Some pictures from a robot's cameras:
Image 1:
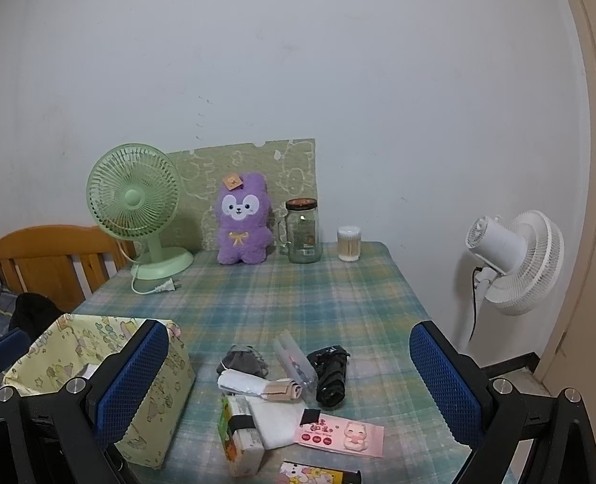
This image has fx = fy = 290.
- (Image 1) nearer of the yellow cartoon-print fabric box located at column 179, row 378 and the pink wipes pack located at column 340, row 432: The pink wipes pack
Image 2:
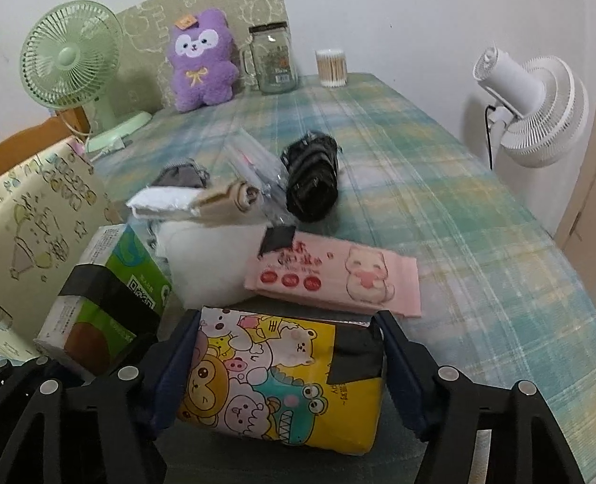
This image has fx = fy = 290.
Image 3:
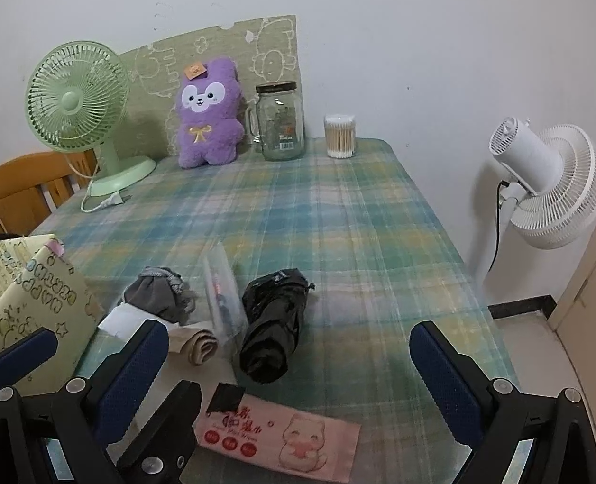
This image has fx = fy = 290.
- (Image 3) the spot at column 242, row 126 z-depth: 55.5 centimetres
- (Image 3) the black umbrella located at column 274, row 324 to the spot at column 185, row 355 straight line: 5.6 centimetres
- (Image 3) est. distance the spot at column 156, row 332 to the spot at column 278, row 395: 11.0 centimetres
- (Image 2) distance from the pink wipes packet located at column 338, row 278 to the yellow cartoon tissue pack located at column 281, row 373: 6.6 centimetres
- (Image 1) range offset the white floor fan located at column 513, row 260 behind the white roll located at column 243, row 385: 30.1 centimetres
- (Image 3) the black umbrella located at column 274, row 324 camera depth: 15.9 centimetres
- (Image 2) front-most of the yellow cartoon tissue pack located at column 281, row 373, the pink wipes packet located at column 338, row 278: The yellow cartoon tissue pack
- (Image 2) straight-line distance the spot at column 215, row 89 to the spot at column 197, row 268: 47.2 centimetres
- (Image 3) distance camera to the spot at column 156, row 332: 9.7 centimetres
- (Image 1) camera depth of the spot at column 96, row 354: 32.6 centimetres
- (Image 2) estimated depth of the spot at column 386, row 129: 31.3 centimetres
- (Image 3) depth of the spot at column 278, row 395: 17.5 centimetres
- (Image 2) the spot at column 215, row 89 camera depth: 49.4 centimetres
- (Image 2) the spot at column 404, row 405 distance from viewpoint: 7.6 centimetres
